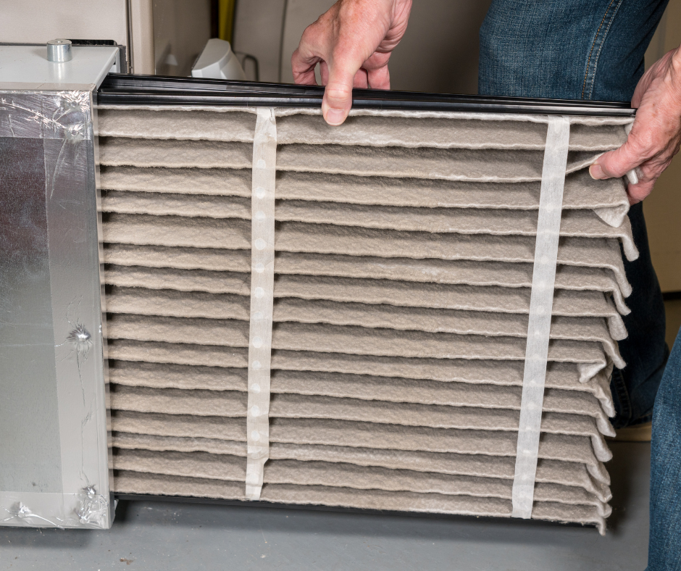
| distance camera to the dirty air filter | 97 centimeters |
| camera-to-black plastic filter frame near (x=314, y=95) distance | 93 centimeters |
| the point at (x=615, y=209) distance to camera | 93 centimeters |
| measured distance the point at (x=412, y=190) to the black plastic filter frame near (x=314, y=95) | 13 centimeters |
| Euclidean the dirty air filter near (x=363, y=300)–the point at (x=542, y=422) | 24 centimeters |
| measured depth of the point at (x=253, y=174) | 93 centimeters |
